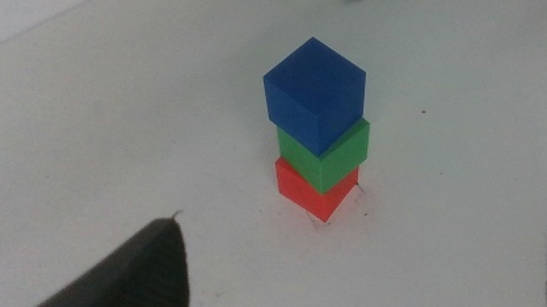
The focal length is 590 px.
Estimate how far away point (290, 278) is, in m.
0.467
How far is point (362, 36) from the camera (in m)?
0.616
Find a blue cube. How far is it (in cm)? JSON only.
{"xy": [314, 84], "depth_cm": 39.8}
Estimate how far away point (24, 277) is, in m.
0.470
